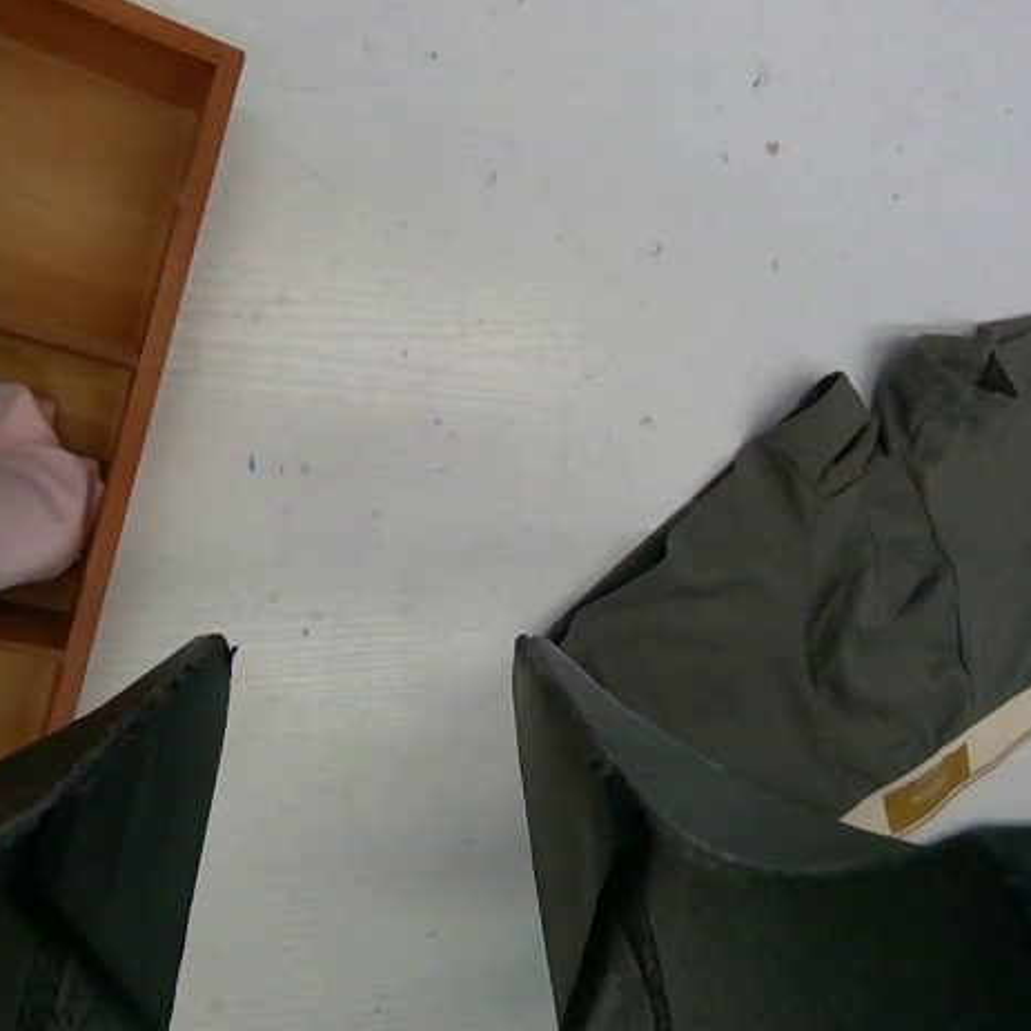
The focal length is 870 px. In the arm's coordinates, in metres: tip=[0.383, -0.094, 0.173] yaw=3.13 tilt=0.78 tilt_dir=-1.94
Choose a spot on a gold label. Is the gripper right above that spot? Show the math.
Gold label: at (909, 802)
Spot straight below the gripper: (238, 522)
Offset right in the picture ~ 0.332 m
Offset up in the picture ~ -0.157 m
Picture right, in the arm's axes = (cos(yaw), sin(yaw)) = (cos(3.13), sin(3.13)) = (-1.000, 0.012)
Picture up, in the arm's axes = (-sin(yaw), cos(yaw)) = (-0.012, -1.000)
Move = offset right * picture right + offset up * picture up = 0.332 * (-1.000, 0.012) + (-0.157) * (-0.012, -1.000) = (-0.330, 0.161) m
Target = tip + move = (0.383, -0.094) + (-0.330, 0.161) = (0.053, 0.067) m
Distance to move = sqrt((-0.330)**2 + 0.161**2) = 0.367 m
Lined up (within 0.02 m)? 0.367 >= 0.02, so no
